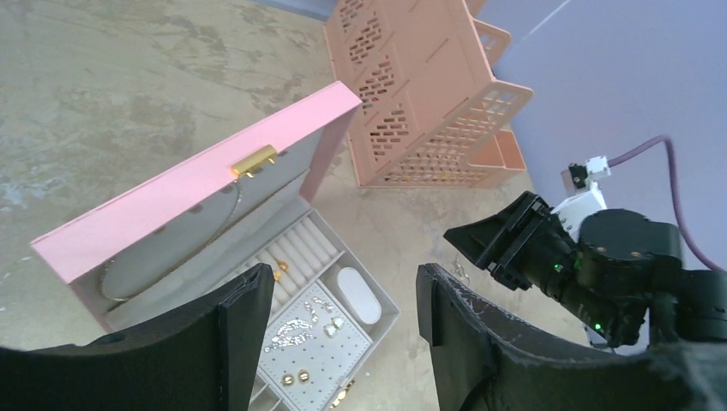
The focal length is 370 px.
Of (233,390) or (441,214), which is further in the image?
(441,214)

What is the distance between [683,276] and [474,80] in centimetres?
25.9

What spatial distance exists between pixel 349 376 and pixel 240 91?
414 mm

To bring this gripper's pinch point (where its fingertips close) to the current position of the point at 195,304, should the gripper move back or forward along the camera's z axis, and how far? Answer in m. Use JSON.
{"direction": "back", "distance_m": 0.051}

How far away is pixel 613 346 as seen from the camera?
12.90 inches

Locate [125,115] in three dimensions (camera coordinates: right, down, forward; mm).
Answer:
(-294, -113, 441)

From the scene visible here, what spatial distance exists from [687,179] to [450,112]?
52.7cm

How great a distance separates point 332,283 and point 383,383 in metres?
0.176

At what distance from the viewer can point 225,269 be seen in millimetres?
360

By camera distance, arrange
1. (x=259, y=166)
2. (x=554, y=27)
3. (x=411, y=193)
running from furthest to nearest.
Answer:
(x=554, y=27) > (x=411, y=193) > (x=259, y=166)

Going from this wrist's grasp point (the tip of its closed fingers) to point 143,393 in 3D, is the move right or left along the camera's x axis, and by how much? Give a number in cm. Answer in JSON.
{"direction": "left", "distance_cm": 3.0}

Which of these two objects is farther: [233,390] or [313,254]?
[313,254]

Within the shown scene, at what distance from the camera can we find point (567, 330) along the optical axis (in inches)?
28.59

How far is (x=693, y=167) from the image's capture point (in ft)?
2.093

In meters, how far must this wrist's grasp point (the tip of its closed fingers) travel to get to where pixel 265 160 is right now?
0.118

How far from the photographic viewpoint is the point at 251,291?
115 millimetres

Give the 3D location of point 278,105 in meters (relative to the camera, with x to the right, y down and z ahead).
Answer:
(-0.138, -0.157, 0.560)

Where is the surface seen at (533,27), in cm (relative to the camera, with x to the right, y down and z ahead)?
(39.8, -43.8, 88.2)

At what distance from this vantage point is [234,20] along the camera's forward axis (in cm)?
57.8

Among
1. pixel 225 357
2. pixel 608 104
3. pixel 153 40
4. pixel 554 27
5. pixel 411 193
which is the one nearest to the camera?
pixel 225 357

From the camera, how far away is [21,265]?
344 mm

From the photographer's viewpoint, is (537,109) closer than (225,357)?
No

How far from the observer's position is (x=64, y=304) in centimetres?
35.0

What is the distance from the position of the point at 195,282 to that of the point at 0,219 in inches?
7.85

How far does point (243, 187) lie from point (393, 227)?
13.03 inches

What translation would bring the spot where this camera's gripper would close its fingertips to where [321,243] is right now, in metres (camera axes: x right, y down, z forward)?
(-0.048, 0.016, 0.291)

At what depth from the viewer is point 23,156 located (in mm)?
375
